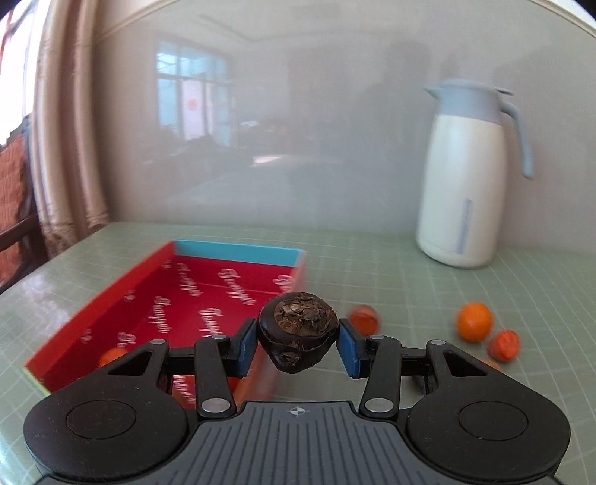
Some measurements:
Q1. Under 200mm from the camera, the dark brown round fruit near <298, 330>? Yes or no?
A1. yes

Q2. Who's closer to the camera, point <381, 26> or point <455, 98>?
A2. Of point <381, 26> and point <455, 98>, the shallower in depth is point <455, 98>.

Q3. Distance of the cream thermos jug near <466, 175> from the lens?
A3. Relative to the camera, the cream thermos jug near <466, 175> sits at a depth of 303mm.

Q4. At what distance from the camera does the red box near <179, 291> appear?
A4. The range from the camera to the red box near <179, 291> is 319mm.

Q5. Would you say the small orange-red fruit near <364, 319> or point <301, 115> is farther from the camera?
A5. When the small orange-red fruit near <364, 319> and point <301, 115> are compared by camera distance, the farther is point <301, 115>.

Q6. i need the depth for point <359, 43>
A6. Point <359, 43> is at a depth of 360mm.

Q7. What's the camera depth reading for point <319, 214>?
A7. The camera is separated from point <319, 214> by 508mm.

